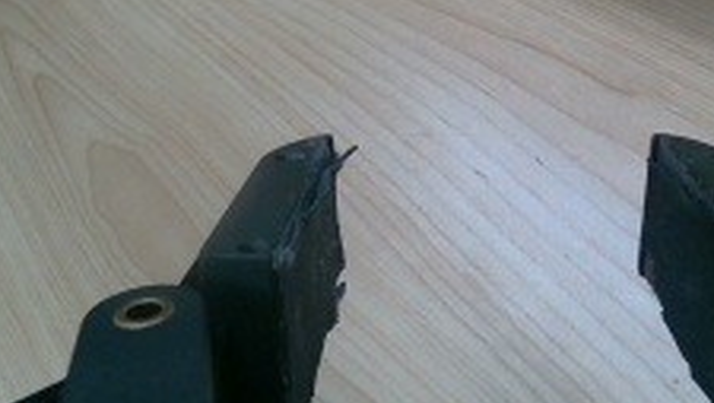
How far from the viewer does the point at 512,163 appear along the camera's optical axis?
0.652 feet

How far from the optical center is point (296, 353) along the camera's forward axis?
79 mm

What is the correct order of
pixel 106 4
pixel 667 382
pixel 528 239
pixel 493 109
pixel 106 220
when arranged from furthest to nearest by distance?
pixel 106 4, pixel 106 220, pixel 493 109, pixel 528 239, pixel 667 382

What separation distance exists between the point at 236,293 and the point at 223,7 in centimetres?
23.2

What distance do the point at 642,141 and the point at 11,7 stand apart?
29.7 cm

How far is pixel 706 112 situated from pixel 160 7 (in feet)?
0.73

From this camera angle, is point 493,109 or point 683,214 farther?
point 493,109

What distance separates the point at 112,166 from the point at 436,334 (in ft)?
0.46

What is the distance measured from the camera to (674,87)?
19.1cm

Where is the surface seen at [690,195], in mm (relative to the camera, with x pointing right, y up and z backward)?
(42, 1, -83)

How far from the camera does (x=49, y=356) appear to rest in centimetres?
22.7

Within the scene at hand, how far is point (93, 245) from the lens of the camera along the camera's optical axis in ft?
0.80

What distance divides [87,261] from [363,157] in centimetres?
9.9

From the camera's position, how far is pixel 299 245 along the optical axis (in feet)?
0.26

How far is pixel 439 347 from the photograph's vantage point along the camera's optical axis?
18.0 cm

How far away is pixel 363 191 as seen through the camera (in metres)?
0.21

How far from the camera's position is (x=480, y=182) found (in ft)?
0.66

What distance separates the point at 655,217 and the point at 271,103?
0.17 meters

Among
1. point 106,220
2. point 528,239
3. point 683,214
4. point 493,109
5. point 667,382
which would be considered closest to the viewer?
point 683,214

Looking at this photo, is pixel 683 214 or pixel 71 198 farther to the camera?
pixel 71 198

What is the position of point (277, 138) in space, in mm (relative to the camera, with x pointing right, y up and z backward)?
(-26, 22, -237)

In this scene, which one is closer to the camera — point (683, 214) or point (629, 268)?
point (683, 214)

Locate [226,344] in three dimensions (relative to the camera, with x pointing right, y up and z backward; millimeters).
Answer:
(-13, -15, -76)
